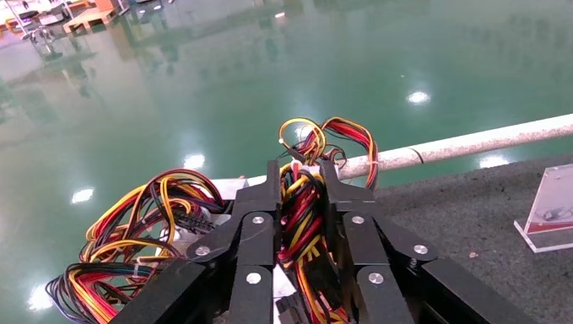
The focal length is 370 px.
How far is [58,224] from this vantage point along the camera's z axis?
6.404 ft

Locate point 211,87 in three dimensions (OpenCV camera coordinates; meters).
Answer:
(-0.652, -0.646, 3.183)

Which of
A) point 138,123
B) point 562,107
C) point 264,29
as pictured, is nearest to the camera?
point 562,107

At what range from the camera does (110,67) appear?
4229mm

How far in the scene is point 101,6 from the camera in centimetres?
687.7

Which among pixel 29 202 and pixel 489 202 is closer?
pixel 489 202

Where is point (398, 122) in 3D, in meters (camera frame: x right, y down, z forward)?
(0.670, -0.234, 2.224)

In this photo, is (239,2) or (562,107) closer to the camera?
(562,107)

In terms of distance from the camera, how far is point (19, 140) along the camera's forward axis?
2.965m

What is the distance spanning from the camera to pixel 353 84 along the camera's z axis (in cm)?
274.5

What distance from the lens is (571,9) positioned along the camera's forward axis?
3221 millimetres

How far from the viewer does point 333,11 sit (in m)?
4.453

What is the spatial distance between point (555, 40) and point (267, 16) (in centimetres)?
317.5

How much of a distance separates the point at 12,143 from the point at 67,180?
1078 mm

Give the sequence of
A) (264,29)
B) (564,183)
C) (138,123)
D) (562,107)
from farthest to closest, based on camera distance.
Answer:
(264,29) > (138,123) > (562,107) > (564,183)

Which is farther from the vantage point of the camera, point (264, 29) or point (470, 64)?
point (264, 29)

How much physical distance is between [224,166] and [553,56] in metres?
2.375

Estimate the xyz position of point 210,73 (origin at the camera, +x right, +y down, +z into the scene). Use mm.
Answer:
(-718, -831, 3470)

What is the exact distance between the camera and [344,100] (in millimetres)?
2570

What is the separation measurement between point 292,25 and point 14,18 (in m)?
6.295

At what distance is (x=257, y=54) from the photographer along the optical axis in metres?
3.687

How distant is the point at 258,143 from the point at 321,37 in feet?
6.350

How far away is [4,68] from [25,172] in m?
3.672
